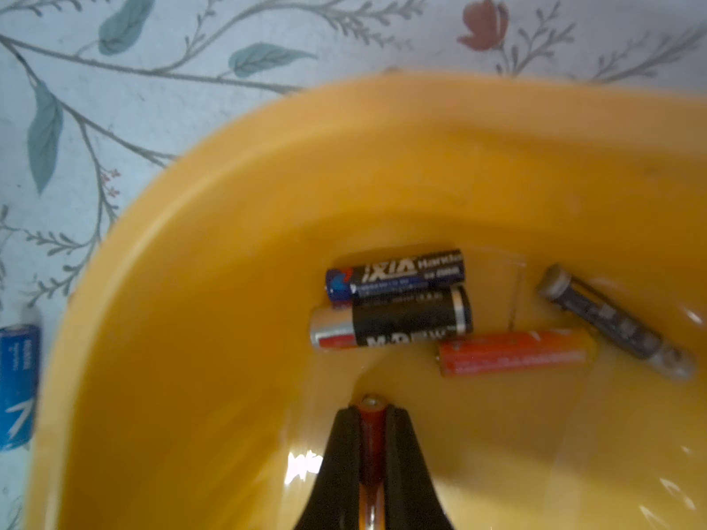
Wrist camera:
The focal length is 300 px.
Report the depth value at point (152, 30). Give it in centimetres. Its depth is about 11.5 cm.
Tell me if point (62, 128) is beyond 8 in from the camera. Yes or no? No
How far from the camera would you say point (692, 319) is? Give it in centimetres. I'd say 8.3 cm.
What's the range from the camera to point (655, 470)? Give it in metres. The camera is 0.088 m from point (655, 470).
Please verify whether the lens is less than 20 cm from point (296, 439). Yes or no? Yes
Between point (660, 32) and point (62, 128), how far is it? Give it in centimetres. That's roughly 21.3 cm.
